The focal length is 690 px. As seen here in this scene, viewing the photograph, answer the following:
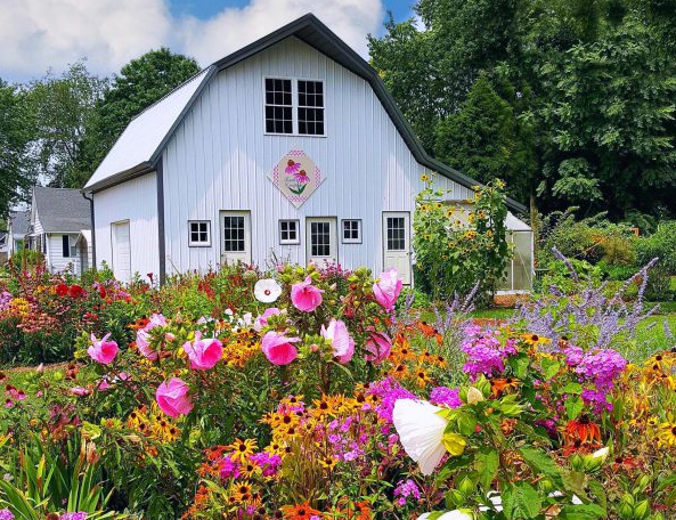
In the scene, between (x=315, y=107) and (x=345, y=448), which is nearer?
(x=345, y=448)

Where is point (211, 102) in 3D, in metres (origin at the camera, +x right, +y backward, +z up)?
(-2.80, -15.37, 3.50)

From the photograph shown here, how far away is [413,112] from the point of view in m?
33.0

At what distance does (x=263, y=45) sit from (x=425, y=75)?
18908mm

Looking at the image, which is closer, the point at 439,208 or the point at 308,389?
the point at 308,389

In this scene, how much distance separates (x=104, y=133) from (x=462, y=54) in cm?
2368

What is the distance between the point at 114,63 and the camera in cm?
4618

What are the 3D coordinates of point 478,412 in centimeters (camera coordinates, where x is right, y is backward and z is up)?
(30, -149, -33)

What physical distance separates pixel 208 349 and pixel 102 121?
1688 inches

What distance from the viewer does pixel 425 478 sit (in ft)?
7.34

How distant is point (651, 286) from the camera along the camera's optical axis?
609 inches

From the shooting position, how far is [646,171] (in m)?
28.4

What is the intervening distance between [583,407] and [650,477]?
11.7 inches

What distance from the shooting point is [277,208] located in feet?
52.3

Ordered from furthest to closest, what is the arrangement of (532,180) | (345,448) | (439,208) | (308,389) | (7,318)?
(532,180) > (439,208) > (7,318) > (308,389) > (345,448)

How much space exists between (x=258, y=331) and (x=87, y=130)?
51.3 m

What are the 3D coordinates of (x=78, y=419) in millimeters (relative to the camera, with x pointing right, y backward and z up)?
(-1021, -2728, -625)

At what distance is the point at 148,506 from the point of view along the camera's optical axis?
2.43 m

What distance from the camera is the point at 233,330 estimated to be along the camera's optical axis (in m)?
3.06

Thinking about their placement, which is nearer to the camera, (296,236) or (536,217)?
(296,236)

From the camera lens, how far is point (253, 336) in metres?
2.93

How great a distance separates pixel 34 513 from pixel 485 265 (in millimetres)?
11152

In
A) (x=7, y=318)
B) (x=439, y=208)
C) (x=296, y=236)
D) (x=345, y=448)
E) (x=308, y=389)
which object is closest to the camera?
(x=345, y=448)
